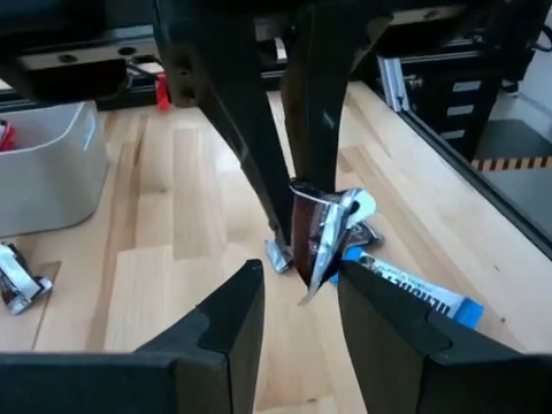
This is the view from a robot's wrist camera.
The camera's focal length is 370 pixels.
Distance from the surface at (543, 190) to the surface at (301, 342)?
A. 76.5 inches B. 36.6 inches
A
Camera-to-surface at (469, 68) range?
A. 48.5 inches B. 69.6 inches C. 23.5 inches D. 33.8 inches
C
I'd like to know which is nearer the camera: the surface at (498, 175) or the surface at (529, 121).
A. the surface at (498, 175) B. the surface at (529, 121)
A
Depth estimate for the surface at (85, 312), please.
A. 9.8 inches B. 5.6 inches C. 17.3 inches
A
